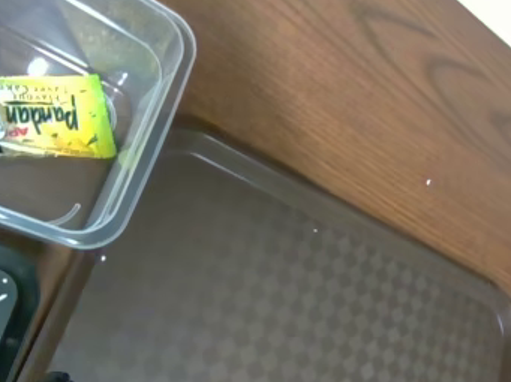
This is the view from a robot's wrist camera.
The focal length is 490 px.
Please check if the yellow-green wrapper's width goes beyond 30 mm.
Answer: Yes
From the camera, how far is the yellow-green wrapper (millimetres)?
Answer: ~298 mm
